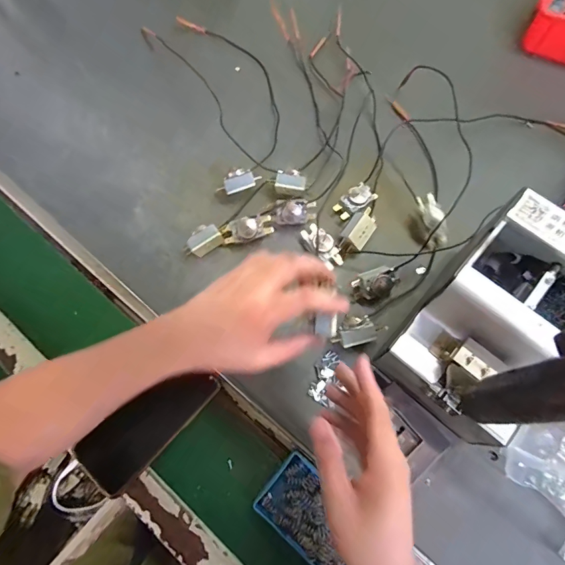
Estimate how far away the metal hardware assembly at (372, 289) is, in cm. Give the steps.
Edges: (352, 296), (398, 276)
Physical size across the view ≈ 5.8 cm
Apparent size = √((398 - 352)² + (296 - 276)²) = 50 px
Focal length ≈ 390 px
Distance from the camera = focal length · physical size / apparent size = 390 · 5.8 / 50 = 45.2 cm
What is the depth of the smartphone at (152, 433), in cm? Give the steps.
Edges: (98, 487), (211, 374)
Physical size across the view ≈ 17.9 cm
Apparent size = √((211 - 98)² + (487 - 374)²) = 160 px
Distance from the camera = focal length · physical size / apparent size = 390 · 17.9 / 160 = 43.6 cm
